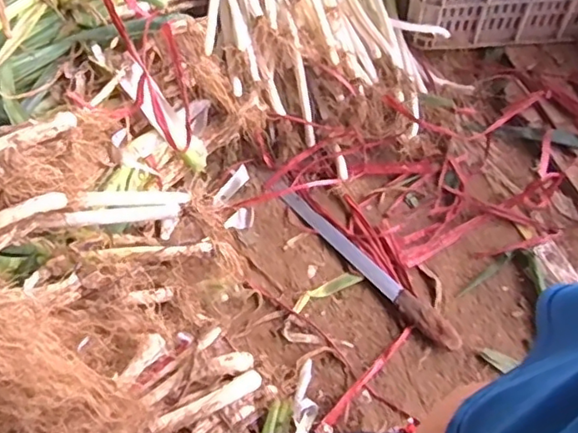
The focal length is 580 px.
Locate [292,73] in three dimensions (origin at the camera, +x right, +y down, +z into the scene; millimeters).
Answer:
(6, -265, 1076)

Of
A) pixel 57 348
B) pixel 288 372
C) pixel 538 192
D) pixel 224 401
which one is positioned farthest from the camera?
pixel 538 192

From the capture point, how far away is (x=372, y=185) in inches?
42.74

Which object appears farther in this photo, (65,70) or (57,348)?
(65,70)

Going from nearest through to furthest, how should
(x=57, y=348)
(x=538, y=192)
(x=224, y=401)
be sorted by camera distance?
(x=57, y=348)
(x=224, y=401)
(x=538, y=192)

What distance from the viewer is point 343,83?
1.029m

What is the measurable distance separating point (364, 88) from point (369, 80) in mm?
30

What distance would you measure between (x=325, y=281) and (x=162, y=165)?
1.133 ft

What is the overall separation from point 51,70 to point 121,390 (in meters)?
0.528

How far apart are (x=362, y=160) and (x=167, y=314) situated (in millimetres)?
482

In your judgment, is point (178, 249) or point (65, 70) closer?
point (178, 249)

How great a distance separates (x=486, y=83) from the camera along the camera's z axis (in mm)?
1151

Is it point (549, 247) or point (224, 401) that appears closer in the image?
point (224, 401)

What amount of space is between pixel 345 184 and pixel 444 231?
0.192m

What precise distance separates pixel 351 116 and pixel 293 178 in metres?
0.157

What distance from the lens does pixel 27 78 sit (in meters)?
0.908

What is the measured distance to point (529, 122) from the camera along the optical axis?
1.120m

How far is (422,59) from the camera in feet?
3.832

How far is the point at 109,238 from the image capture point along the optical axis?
851mm

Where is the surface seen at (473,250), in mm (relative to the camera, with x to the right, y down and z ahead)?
(323, 60, 1035)

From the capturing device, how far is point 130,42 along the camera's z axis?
0.910 metres

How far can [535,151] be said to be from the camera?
3.623 ft

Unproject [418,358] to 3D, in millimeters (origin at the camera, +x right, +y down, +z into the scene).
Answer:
(206, 227, 945)
